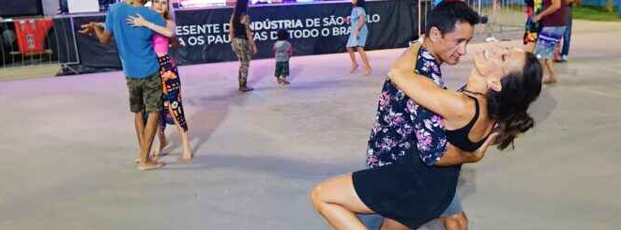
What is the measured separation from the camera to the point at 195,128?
20.9 ft

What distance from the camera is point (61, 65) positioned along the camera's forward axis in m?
11.0

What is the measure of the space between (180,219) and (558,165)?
10.0 feet

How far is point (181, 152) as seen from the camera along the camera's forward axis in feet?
18.0

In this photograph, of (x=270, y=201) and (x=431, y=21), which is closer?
(x=431, y=21)

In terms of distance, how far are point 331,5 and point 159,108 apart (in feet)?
25.6

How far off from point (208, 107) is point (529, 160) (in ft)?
13.4

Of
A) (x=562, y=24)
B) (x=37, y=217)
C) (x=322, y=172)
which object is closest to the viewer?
(x=37, y=217)

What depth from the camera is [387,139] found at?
2487 mm

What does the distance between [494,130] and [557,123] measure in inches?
166

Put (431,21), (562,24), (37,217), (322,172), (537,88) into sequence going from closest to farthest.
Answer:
(537,88) < (431,21) < (37,217) < (322,172) < (562,24)

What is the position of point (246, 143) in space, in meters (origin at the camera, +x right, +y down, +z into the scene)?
(-0.64, 0.28, 5.69)

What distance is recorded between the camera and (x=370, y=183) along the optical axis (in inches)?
86.8

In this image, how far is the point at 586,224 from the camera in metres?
3.57

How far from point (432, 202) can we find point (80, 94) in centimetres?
761

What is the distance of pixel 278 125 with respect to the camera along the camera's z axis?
6.33m

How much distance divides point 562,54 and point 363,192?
9043mm

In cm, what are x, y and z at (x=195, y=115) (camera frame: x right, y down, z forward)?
(-140, 1, 695)

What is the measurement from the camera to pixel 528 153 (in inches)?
198

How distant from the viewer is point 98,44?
11.0 meters

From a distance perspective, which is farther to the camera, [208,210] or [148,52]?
[148,52]

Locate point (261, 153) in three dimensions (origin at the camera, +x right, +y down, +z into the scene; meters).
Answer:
(-0.46, 0.36, 5.32)

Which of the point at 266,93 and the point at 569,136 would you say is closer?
the point at 569,136
